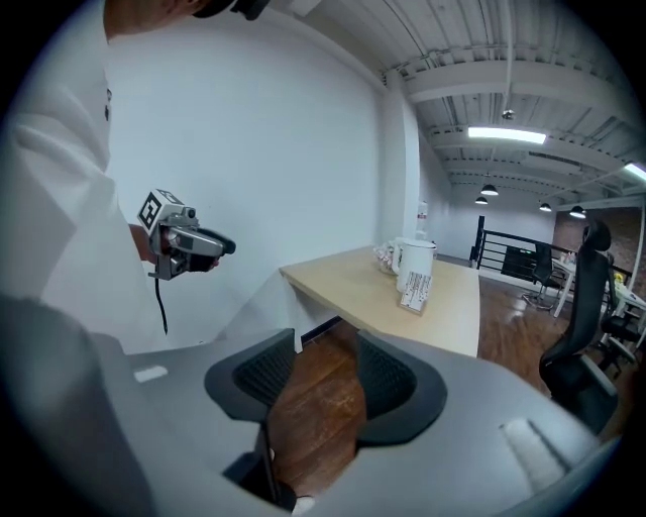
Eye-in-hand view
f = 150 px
How far from the camera would you say the point at pixel (x=416, y=286) is? (in centimetres) Answer: 50.2 centimeters.
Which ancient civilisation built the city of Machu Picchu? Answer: Machu Picchu was built by the Inca civilisation.
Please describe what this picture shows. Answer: A wide-angle view shows an office space in which a person in white holds a device with a black-and-white marker near a light wooden table, with black office chairs in the background.
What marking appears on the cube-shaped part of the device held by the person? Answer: Black-and-white square marker patterns
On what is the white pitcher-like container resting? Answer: The white container is resting on the light wooden table.
